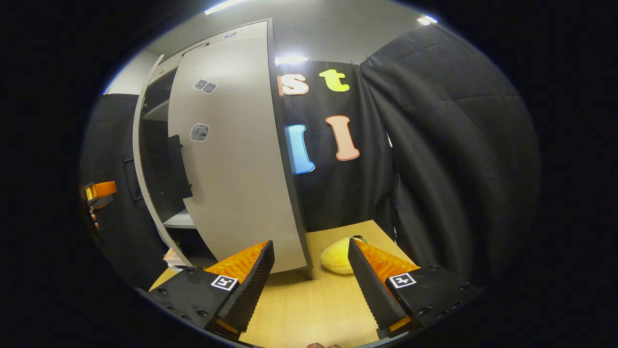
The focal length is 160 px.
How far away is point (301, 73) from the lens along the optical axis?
33.25 inches

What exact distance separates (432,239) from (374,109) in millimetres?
997

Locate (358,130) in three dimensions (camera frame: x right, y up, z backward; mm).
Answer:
(304, 334, -888)

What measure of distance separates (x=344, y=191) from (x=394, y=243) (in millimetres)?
439

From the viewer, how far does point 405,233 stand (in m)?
0.777

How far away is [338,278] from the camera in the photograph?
446 mm

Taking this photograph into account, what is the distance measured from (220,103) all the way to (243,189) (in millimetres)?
214

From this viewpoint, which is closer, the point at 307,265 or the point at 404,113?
the point at 307,265

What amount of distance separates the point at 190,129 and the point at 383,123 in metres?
1.033

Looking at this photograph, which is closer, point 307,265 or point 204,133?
point 204,133

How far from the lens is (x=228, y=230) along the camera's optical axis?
31.6cm

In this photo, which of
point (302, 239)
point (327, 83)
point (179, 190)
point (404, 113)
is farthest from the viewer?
point (327, 83)

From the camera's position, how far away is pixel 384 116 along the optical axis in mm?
855

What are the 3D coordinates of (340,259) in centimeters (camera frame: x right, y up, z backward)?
(10.7, -32.0, -45.0)

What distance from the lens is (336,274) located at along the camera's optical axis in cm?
46.6

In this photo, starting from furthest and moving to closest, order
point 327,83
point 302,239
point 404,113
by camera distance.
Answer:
point 327,83 > point 404,113 > point 302,239

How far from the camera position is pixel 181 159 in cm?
21.9

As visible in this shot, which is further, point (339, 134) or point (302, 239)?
point (339, 134)

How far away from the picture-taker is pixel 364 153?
0.890m

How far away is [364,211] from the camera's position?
0.917 m

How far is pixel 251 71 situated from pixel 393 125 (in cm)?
86.3

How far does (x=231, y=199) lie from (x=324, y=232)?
619 millimetres

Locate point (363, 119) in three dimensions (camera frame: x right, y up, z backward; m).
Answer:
(0.356, 0.435, -0.904)
